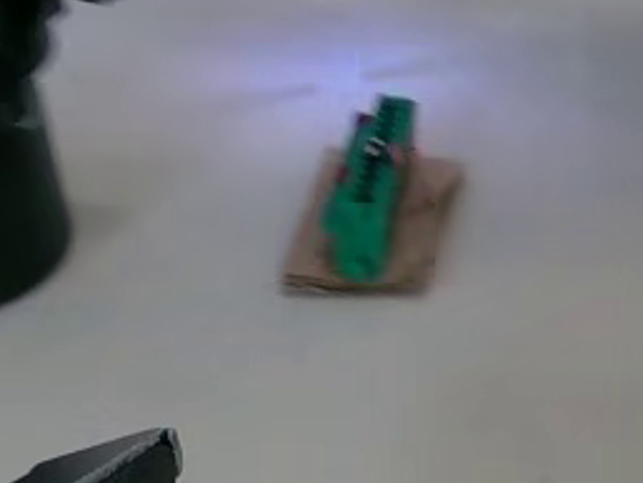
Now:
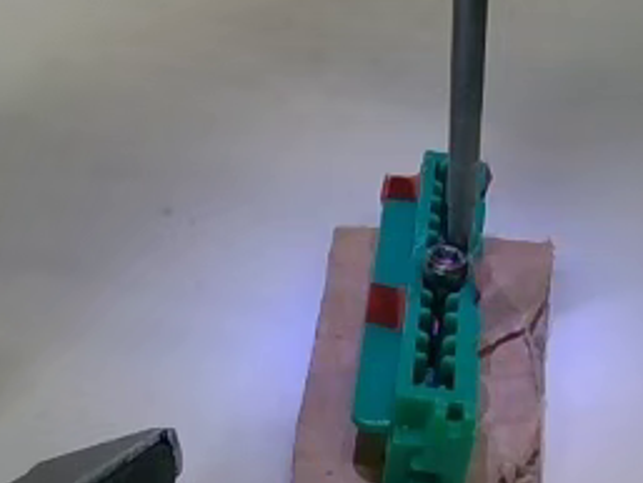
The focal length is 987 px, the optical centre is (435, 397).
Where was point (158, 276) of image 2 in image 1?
[207, 167]
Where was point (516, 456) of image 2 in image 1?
[418, 259]
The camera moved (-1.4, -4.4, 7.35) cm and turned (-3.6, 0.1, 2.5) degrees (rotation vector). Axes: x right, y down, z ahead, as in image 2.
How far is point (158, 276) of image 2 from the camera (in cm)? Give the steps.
In image 1: (207, 167)
Lens distortion: small
Corrected for the turn = (207, 167) rotated by (3.6, -0.1, -2.5) degrees = (190, 111)
Shift in y = 111 − 276 = -165 px
Pixels from centre = 111 − 397 = -286 px
Depth = (focal length × move down − pixels from centre × move ahead) / shift = (987 × (-4.4) − (-286) × 7.35) / (-165) = (-4342.8 − (-2102.1)) / (-165) = -2240.7 / (-165) = 13.6 cm
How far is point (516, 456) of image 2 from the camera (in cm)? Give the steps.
In image 1: (418, 259)
Lens distortion: small
Corrected for the turn = (418, 259) rotated by (3.6, -0.1, -2.5) degrees = (409, 196)
Shift in y = 196 − 456 = -260 px
Pixels from centre = 196 − 397 = -201 px
Depth = (focal length × move down − pixels from centre × move ahead) / shift = (987 × (-4.4) − (-201) × 7.35) / (-260) = (-4342.8 − (-1477.35)) / (-260) = -2865.45 / (-260) = 11.0 cm
